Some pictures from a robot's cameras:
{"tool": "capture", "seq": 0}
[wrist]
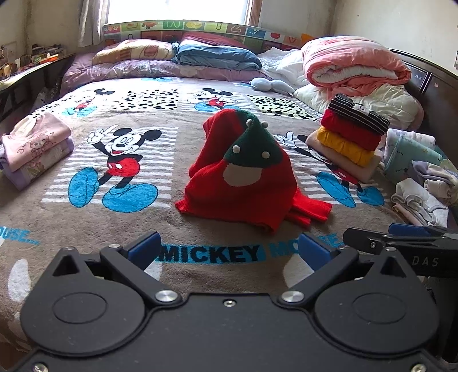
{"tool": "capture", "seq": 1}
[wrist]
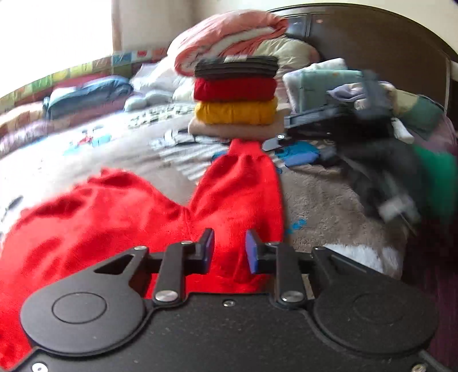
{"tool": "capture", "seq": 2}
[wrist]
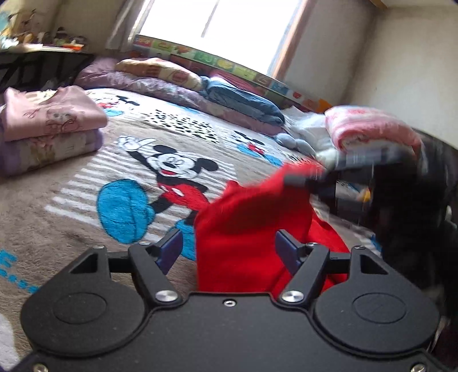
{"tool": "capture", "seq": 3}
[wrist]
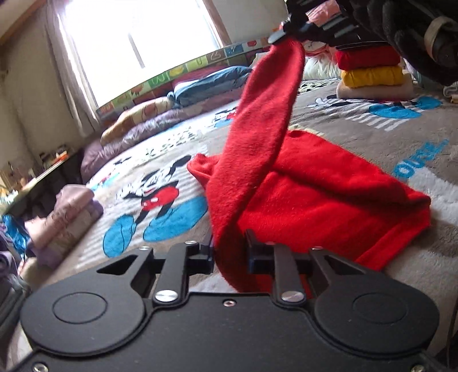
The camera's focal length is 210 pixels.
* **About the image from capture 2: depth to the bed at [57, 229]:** 6.7 in
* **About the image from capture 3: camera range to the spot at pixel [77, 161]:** 62.3 in
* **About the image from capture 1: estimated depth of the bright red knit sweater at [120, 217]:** 9.7 in
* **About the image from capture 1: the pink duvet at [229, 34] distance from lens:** 30.9 in
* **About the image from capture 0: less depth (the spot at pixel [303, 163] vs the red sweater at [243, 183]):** the red sweater at [243, 183]
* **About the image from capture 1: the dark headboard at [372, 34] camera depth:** 24.4 in
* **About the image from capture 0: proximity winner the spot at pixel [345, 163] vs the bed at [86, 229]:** the bed at [86, 229]
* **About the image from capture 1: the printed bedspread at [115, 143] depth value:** 20.6 in
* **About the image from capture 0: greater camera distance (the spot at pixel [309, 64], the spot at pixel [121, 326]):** the spot at pixel [309, 64]
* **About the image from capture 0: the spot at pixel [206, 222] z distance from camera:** 14.4 in
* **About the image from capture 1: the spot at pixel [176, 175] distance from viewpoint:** 13.7 in
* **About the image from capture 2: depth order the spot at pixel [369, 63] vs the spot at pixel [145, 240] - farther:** the spot at pixel [369, 63]
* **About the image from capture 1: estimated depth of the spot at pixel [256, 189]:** 11.5 in
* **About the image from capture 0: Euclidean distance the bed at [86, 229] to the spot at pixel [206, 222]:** 8.6 in
